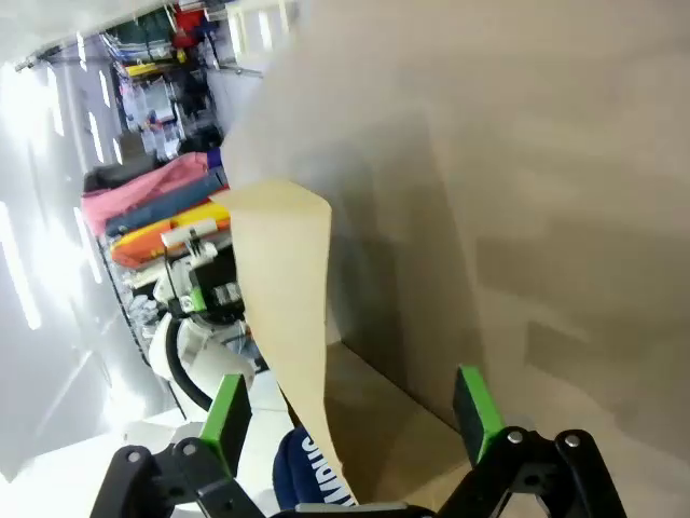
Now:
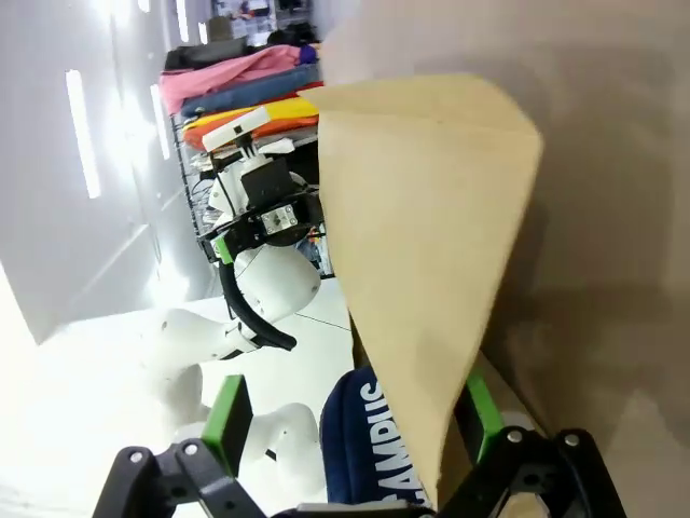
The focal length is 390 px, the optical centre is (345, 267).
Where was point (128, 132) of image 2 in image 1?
[58, 259]
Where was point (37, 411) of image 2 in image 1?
out of view
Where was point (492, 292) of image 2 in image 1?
[322, 308]
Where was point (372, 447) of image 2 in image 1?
[319, 486]
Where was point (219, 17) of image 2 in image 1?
[129, 131]
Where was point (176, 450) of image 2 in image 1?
on the gripper
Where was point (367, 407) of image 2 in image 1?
[309, 456]
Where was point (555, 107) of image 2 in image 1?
[371, 167]
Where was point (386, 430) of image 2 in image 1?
[329, 470]
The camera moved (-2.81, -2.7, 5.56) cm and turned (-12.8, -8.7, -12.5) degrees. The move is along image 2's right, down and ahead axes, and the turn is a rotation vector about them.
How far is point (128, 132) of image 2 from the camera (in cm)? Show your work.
Same point in image 1: (58, 259)
Lens distortion: too large to triangulate
Estimated depth ≈ 358.3 cm
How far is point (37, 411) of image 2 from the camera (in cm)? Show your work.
Same point in image 1: out of view, so can't triangulate
Estimated depth ≈ 181.9 cm
